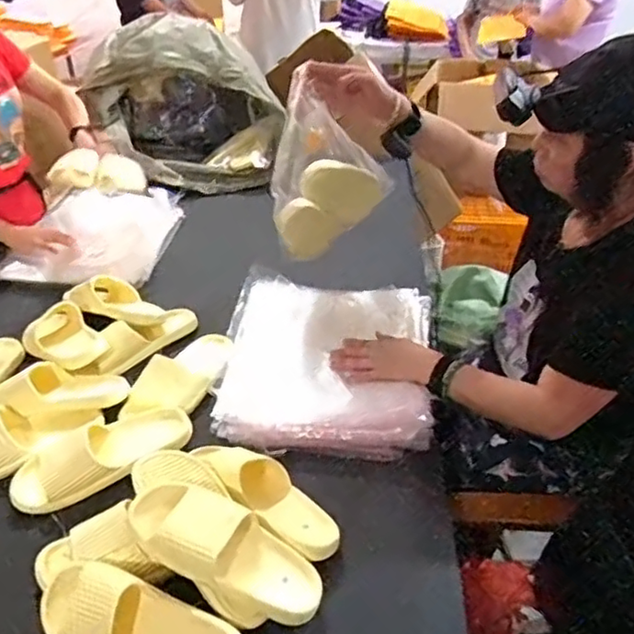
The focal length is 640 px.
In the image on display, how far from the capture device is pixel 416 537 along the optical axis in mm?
971

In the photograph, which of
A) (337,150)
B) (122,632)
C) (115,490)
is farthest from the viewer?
(337,150)

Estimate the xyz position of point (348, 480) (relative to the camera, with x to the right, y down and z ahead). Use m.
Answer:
(0.049, 0.251, 0.980)

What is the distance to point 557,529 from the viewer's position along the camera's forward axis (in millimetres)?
1074

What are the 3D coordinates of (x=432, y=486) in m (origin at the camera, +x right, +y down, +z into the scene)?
(0.183, 0.269, 1.009)

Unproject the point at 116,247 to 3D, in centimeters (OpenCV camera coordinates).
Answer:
(-47.2, -16.3, 149.3)

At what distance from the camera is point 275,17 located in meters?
2.51

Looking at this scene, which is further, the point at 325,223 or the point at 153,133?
the point at 153,133

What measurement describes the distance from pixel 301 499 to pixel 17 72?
1182mm

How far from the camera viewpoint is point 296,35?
2486 mm

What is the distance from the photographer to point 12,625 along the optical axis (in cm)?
75.7

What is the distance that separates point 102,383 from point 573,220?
0.82m

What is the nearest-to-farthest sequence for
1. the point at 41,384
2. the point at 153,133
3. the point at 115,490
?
the point at 115,490 < the point at 41,384 < the point at 153,133

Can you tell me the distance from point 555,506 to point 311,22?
2112mm

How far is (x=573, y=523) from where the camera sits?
1.08 meters

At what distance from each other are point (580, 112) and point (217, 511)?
765 millimetres

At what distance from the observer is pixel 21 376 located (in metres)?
1.03

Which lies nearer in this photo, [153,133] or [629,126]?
[629,126]

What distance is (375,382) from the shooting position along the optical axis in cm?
110.1

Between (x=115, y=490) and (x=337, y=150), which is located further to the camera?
(x=337, y=150)

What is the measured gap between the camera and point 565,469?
3.736ft

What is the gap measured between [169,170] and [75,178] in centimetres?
34.5

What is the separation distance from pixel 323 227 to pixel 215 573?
68.8 centimetres
